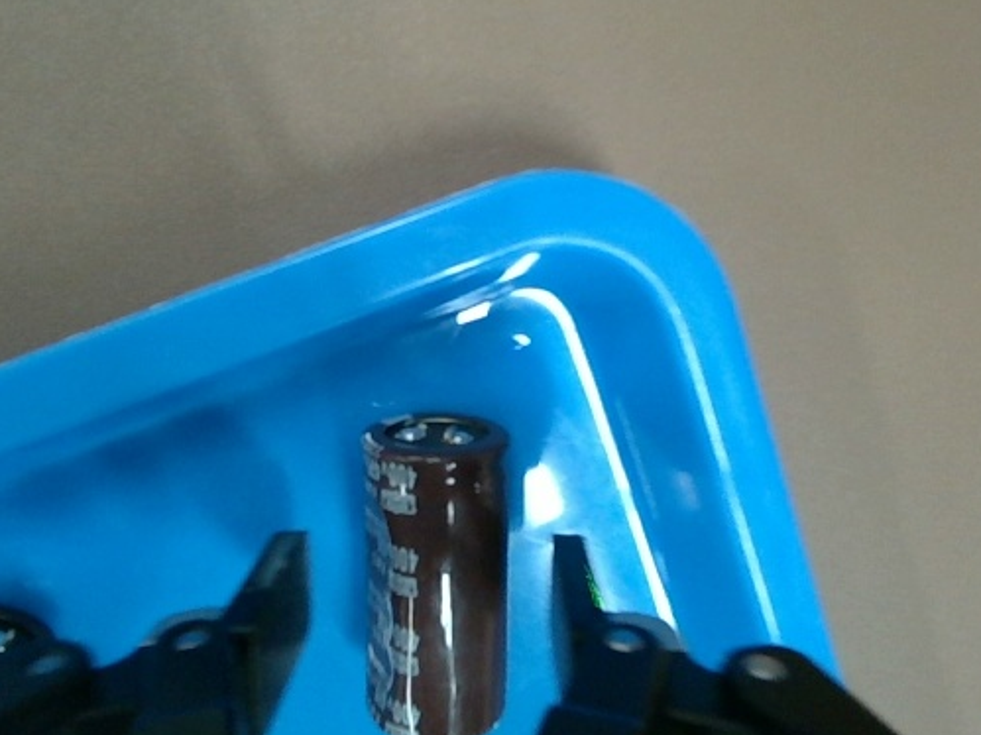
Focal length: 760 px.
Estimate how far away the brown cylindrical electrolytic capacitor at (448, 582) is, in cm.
14.9
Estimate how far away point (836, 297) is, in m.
0.18
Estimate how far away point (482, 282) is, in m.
0.14
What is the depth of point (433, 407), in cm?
16.7
